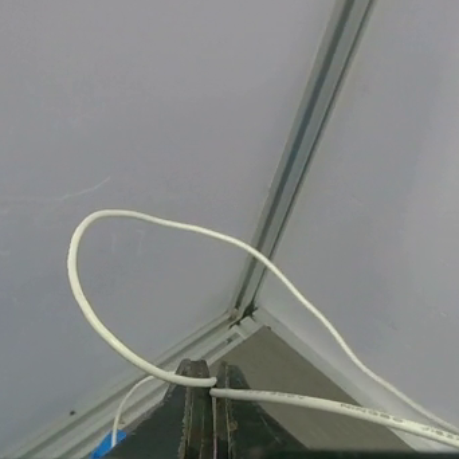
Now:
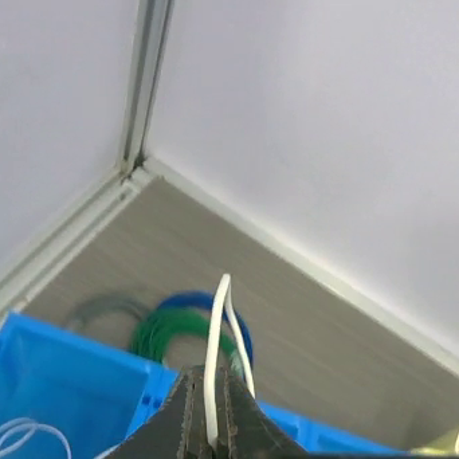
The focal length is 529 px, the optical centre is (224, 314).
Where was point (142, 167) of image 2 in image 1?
[252, 316]
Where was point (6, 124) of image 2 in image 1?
[145, 258]
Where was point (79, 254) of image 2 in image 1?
hidden
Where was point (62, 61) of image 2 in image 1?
[202, 213]
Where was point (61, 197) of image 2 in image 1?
[173, 333]
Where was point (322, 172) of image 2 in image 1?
[431, 340]
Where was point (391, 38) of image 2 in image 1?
out of view
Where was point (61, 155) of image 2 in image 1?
[182, 293]
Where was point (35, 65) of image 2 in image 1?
[181, 213]
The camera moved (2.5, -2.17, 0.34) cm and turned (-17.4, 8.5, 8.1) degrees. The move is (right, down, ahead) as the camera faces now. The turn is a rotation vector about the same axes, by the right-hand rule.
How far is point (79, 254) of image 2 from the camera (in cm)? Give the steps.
Match in image 1: hidden, so can't triangulate
Depth by eye ~ 66.0 cm
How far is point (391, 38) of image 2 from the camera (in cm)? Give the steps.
Match in image 1: out of view, so can't triangulate
Depth by eye ~ 50.4 cm
